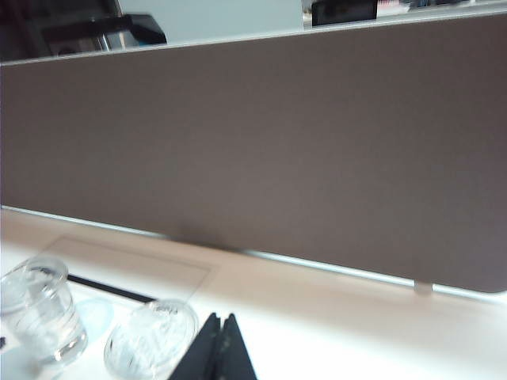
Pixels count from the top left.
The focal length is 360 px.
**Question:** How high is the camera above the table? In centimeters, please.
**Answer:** About 40.1 cm.

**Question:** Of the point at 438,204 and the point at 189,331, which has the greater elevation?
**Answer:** The point at 438,204.

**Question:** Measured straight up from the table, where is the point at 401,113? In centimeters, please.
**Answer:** About 25.8 cm.

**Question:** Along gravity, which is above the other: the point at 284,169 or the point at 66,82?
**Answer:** The point at 66,82.

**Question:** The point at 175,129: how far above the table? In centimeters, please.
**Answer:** About 23.5 cm.

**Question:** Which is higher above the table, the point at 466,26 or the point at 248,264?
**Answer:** The point at 466,26.

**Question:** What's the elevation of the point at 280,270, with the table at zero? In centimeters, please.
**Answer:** About 0.0 cm.

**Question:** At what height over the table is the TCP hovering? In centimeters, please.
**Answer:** About 32.4 cm.

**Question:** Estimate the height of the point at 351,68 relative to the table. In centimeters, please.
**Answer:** About 30.8 cm.

